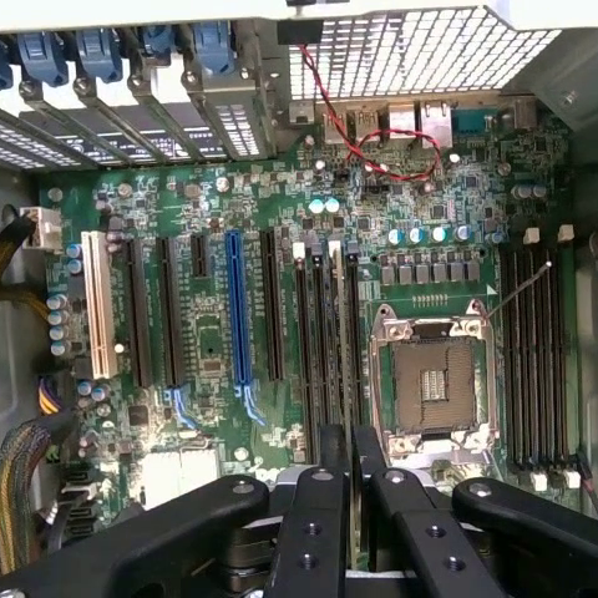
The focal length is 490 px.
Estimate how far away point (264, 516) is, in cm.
10.2
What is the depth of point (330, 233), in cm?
29.9
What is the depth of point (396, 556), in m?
0.089
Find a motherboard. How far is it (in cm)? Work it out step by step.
Location: (242, 305)
Opposite edges: (51, 327), (574, 306)
Size in the image = √((574 − 51)² + (327 − 306)²) = 523 px
Physical size ≈ 32.0 cm
Distance = focal length × physical size ÷ size in the image = 490 × 32.0 ÷ 523 = 30.0 cm
